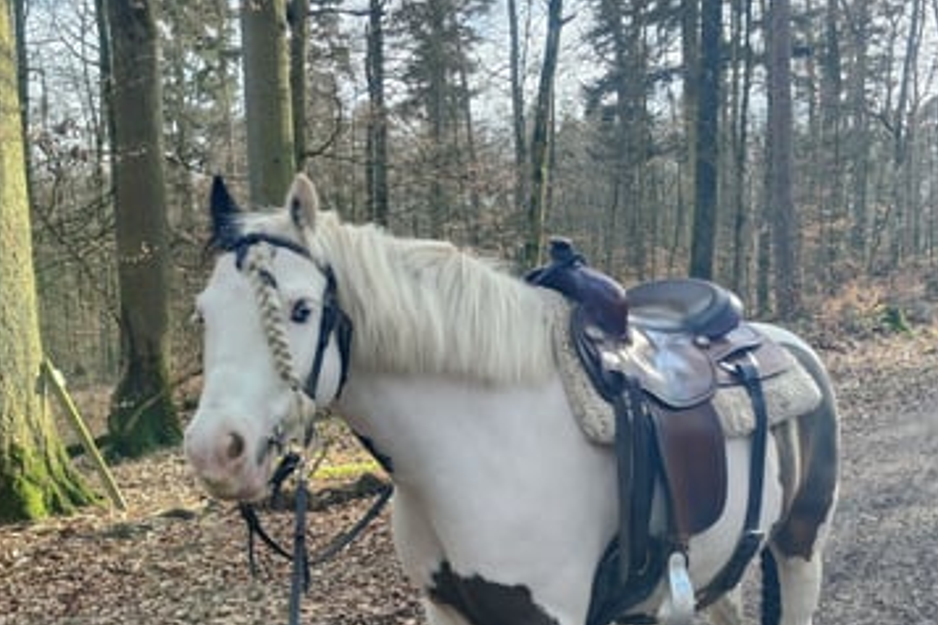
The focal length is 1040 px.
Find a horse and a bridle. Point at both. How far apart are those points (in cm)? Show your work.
Horse: at (492, 505), depth ≈ 203.9 cm
Bridle: at (303, 397), depth ≈ 180.1 cm
Offset in the image plane ≈ 39.6 cm
Depth offset = 203.9 − 180.1 = 23.8 cm
Straight-line distance = √(offset in the image plane² + depth offset²) = √(39.6² + 23.8²) = 46.2 cm
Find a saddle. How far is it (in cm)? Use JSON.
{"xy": [663, 424], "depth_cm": 219.0}
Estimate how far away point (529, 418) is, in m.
2.076
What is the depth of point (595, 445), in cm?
214.3
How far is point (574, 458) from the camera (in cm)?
211.5
